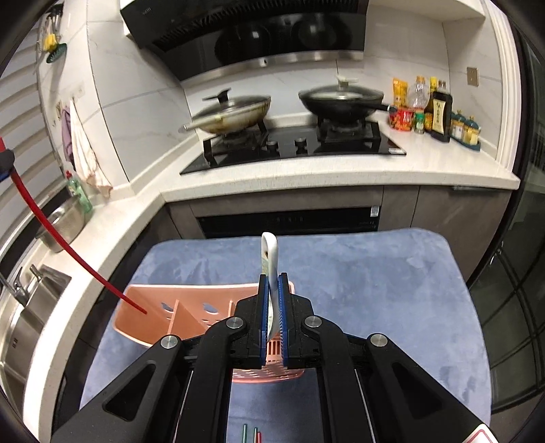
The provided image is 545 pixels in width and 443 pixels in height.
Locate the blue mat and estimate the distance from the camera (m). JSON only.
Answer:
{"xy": [375, 279], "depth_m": 0.312}

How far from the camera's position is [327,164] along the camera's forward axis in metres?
0.544

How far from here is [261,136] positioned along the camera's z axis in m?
0.802

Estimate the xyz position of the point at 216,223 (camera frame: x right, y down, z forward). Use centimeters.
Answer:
(-19.1, -2.0, 68.8)

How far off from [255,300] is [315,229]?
56.9cm

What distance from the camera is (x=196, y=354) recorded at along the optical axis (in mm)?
65

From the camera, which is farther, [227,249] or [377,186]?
[377,186]

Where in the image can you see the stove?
[293,143]

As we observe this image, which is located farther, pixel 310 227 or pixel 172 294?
pixel 310 227

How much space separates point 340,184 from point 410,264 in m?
0.282

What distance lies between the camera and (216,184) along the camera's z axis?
22.47 inches

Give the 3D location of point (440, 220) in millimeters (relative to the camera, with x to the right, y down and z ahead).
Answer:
(562, -28, 549)

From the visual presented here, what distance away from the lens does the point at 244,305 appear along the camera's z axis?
0.304ft

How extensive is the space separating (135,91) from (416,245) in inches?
40.36

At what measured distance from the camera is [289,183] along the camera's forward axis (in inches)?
21.33

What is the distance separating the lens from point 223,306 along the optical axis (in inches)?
8.00

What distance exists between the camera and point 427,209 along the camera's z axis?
1.753ft

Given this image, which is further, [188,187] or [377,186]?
[188,187]

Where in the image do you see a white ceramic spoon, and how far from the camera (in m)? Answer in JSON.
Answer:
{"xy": [269, 259], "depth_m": 0.108}

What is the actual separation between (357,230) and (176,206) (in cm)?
59.4
